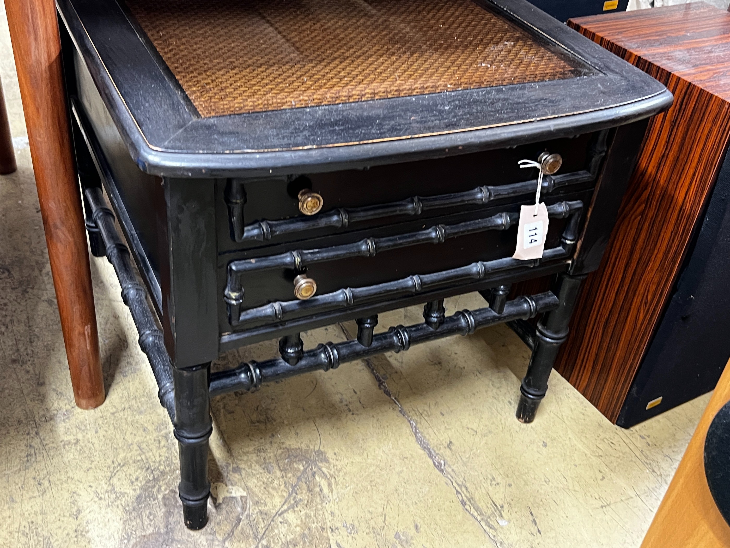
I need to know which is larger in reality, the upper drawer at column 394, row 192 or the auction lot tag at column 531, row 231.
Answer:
upper drawer
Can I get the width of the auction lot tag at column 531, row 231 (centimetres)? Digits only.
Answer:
3.2
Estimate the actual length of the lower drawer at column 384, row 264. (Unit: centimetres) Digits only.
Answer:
37.4
